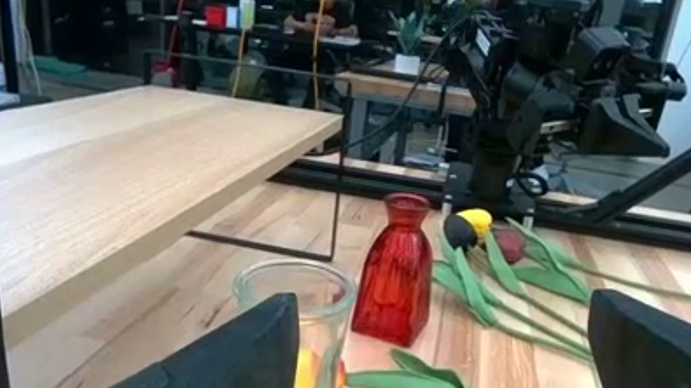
- Which is at less depth: the point at (86, 224) or the point at (478, 292)?
- the point at (86, 224)
- how far away is the point at (111, 67) from the camera in this shot
I need it in cm.
- ~462.7 cm
- Tell me how far into the scene the point at (627, 93) sits, measured from the camera. I need it in cm.
- ~55.7 cm
- Which one is closer up, the point at (286, 308) or the point at (532, 303)?
- the point at (286, 308)
- What's the distance from my viewpoint to the point at (188, 306) in cm?
- ~47.5 cm
- Tell me how far it is between the point at (532, 303) and the point at (478, 292). I need it in cm.
- ~6.6 cm
